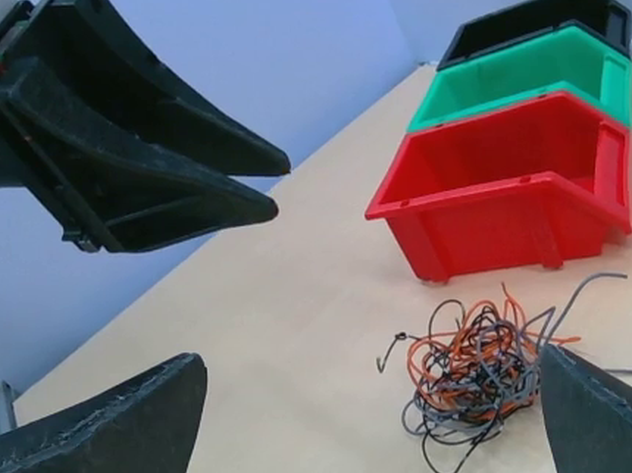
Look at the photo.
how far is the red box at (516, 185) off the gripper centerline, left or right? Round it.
9 centimeters right

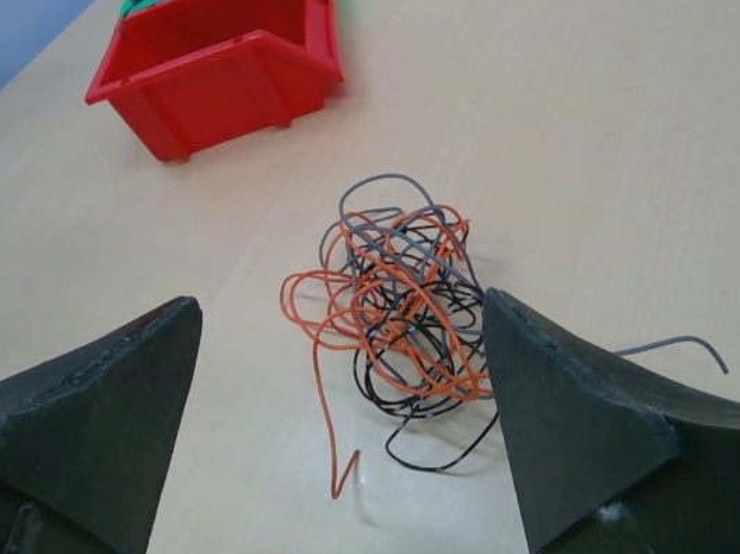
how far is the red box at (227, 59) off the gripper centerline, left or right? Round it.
8 centimeters left

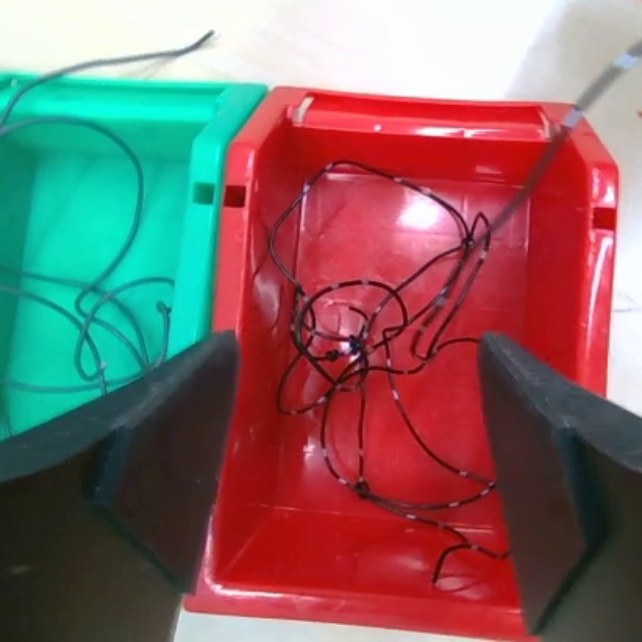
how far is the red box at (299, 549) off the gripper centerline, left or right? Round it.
2 centimeters left

